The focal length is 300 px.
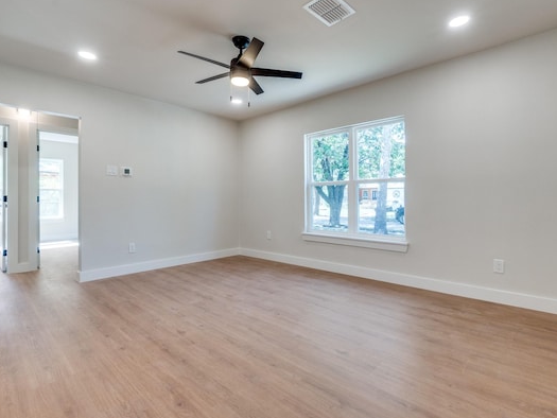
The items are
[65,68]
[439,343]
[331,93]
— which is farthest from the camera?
[331,93]

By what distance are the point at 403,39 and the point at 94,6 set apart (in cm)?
272

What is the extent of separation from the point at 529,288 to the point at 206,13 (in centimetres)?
381

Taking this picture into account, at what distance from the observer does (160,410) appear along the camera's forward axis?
155 centimetres

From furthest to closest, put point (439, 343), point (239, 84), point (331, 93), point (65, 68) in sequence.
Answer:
point (331, 93) > point (65, 68) > point (239, 84) > point (439, 343)

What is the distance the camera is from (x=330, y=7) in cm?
234

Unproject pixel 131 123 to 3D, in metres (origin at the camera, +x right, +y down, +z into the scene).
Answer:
(-2.15, -1.25, 4.33)

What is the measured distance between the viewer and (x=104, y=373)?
187 cm

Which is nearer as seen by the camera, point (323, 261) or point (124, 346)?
point (124, 346)

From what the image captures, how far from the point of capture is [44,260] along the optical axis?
546 centimetres

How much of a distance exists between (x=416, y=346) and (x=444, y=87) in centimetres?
274

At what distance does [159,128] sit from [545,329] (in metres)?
5.09

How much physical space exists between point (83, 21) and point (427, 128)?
359cm

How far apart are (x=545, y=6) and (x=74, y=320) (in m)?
4.75

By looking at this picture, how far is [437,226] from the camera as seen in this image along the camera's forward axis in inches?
133

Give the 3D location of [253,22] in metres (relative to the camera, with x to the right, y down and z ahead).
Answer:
(-0.22, -1.61, 2.52)

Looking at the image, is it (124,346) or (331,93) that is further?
(331,93)

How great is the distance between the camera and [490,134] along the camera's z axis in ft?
9.78

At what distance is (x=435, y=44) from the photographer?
2874 mm

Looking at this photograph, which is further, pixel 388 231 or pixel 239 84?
pixel 388 231

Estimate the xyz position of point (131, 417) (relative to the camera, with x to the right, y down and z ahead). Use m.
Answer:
(-0.73, 1.02, 1.49)

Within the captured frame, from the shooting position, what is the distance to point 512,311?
2.75m

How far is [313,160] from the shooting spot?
4782mm
